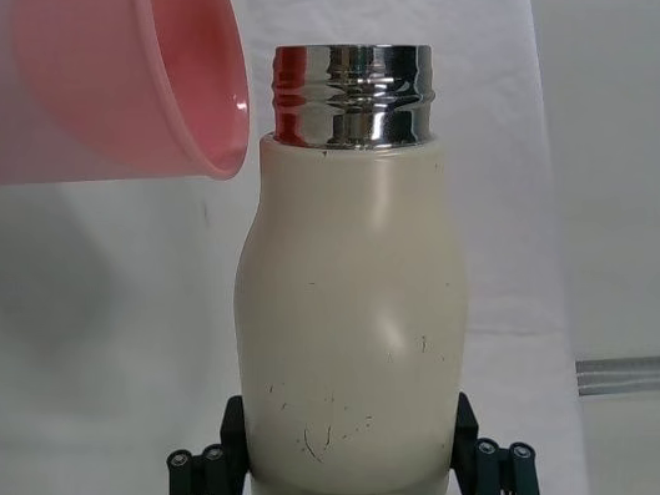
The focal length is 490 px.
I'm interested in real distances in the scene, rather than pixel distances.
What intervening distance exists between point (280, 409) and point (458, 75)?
19.72 inches

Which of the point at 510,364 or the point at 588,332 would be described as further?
the point at 588,332

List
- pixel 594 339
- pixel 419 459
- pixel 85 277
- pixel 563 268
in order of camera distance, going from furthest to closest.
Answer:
pixel 594 339 → pixel 563 268 → pixel 85 277 → pixel 419 459

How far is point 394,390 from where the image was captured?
124 mm

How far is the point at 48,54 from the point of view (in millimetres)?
101

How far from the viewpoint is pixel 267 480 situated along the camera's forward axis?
0.144m

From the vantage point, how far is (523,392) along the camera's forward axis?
0.524m

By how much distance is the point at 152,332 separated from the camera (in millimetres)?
251

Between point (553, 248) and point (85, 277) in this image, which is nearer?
point (85, 277)

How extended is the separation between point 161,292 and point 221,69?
0.485 ft

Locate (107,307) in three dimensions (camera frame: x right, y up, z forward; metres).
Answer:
(-0.098, -0.026, 0.216)

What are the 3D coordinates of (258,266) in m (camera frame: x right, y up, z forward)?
(-0.018, -0.005, 0.124)

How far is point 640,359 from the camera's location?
0.742 m

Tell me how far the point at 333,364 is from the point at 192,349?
0.198 metres

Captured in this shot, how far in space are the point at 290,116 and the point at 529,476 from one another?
12.0cm

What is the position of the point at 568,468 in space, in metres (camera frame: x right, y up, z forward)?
(0.253, -0.235, 0.517)

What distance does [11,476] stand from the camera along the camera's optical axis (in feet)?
0.507

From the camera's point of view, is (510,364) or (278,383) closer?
(278,383)

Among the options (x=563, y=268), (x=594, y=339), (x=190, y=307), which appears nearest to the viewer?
(x=190, y=307)

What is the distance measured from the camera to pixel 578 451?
1.695 ft

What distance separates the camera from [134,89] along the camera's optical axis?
101mm

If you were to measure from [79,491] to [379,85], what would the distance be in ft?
0.600

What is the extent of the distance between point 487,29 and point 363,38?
0.450 ft
